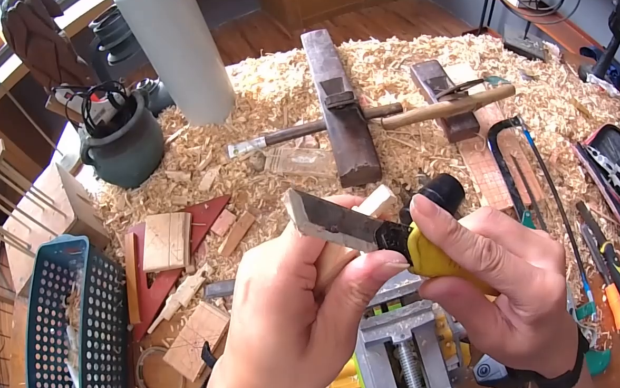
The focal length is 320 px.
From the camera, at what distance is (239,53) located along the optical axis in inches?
79.32

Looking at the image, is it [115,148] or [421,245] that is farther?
[115,148]

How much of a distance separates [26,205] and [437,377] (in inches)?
28.48

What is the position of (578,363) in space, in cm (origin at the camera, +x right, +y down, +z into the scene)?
(21.2, 12.7, 16.0)

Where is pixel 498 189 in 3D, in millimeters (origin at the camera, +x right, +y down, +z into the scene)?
(293, -11, 444)

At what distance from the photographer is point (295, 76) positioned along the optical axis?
1.976 feet

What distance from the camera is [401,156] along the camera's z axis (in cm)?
49.0

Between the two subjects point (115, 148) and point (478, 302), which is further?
point (115, 148)

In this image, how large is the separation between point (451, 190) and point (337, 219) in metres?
0.308

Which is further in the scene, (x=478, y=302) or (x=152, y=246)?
(x=152, y=246)

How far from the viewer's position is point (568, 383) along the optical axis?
157 millimetres

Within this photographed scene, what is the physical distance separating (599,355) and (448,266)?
41.8 centimetres

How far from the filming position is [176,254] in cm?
44.9

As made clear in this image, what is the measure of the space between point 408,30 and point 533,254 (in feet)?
7.412

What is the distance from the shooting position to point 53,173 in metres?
0.470

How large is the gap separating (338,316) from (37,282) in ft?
1.587

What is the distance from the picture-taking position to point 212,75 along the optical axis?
522 mm

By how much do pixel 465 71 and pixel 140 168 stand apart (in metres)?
0.658

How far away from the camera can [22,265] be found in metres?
0.384

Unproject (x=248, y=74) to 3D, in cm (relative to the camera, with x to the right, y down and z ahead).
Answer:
(-13.0, -25.4, 64.6)

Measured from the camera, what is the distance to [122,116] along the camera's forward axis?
45.3 cm
